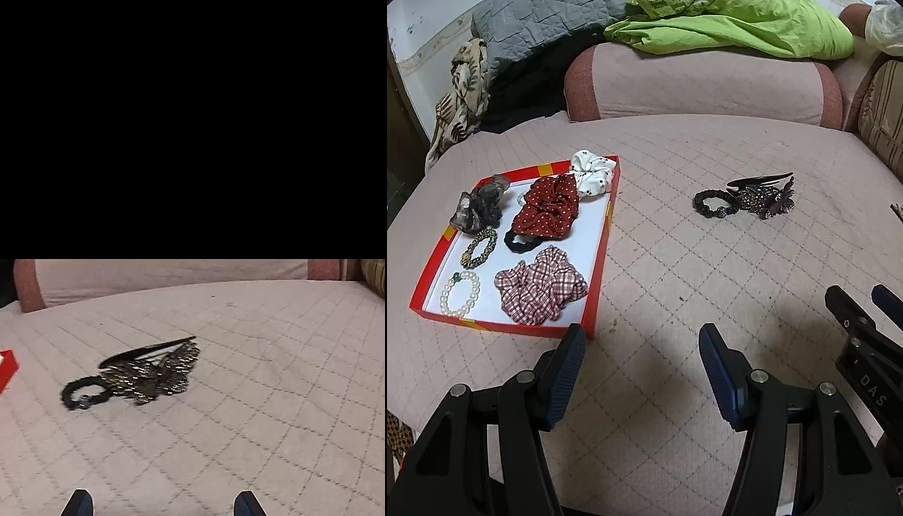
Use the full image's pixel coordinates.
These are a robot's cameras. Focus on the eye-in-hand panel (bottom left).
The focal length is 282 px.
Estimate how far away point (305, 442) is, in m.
0.201
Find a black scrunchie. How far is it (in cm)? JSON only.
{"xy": [83, 392], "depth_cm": 29.7}
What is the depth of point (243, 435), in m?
0.219
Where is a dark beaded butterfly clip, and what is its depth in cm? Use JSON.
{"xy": [157, 374], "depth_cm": 25.5}
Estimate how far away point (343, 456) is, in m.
0.182
